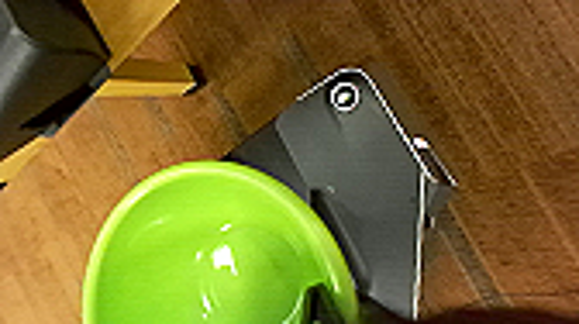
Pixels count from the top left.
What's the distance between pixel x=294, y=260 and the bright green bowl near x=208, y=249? roughly 4.9 centimeters
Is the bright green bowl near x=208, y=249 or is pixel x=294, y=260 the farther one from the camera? the bright green bowl near x=208, y=249
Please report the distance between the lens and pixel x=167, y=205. roughly 14.6 centimeters
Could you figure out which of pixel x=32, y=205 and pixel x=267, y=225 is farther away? pixel x=32, y=205
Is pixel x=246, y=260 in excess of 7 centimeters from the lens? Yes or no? yes
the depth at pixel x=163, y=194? roughly 14.1 centimeters
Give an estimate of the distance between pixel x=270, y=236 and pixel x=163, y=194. roughly 5.3 centimeters
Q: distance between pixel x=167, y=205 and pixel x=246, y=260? roughly 4.7 centimeters
